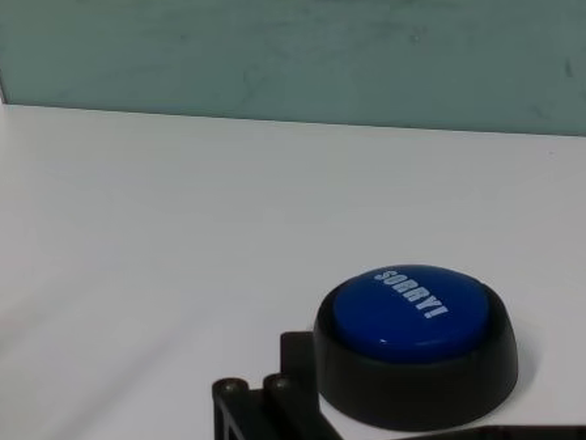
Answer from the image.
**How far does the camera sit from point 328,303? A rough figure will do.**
0.34 meters.

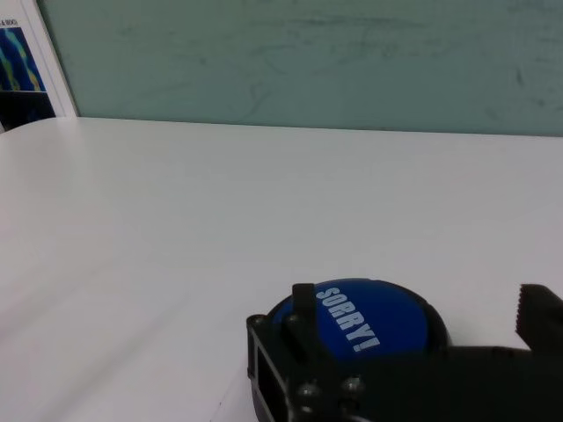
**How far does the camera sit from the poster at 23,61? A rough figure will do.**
0.72 meters.

